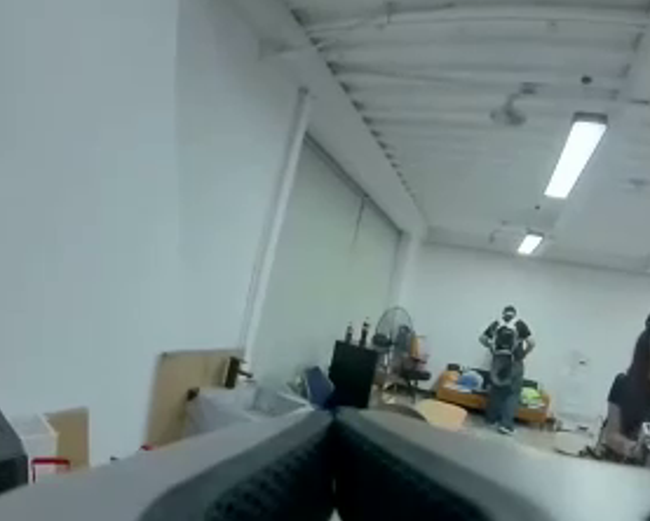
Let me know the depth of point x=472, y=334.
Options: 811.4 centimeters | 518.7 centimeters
518.7 centimeters
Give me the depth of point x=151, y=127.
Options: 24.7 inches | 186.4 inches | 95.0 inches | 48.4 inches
48.4 inches
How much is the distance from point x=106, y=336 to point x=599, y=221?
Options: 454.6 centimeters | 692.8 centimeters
454.6 centimeters
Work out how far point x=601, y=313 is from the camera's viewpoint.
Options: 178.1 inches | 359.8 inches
178.1 inches
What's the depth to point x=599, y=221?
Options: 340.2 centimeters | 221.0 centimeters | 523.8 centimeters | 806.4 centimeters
340.2 centimeters
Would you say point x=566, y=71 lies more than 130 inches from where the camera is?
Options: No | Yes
No
